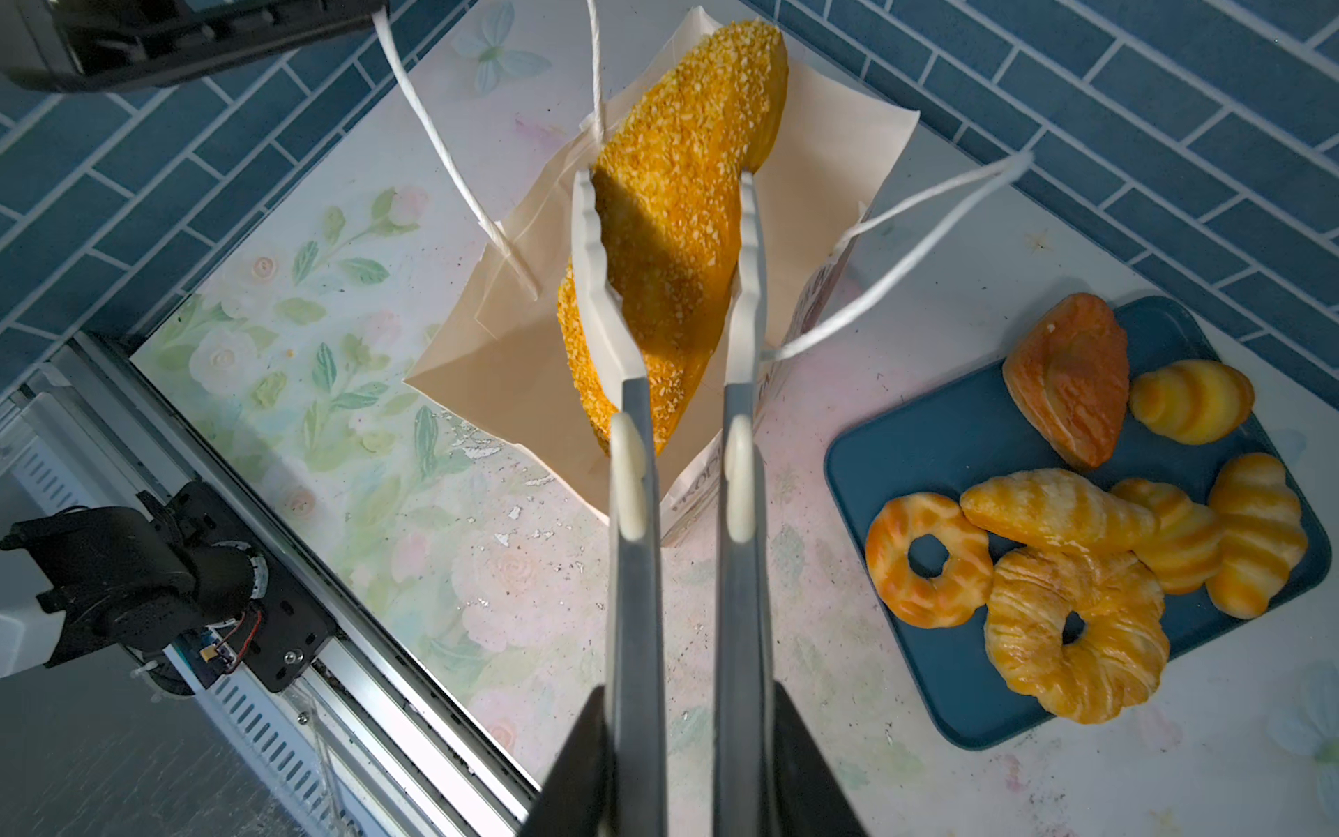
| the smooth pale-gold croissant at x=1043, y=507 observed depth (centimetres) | 36.9 |
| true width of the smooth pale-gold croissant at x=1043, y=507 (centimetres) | 5.8 |
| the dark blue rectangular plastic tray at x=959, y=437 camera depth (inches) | 17.4 |
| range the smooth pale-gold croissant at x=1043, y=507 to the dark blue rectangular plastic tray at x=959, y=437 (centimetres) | 9.2 |
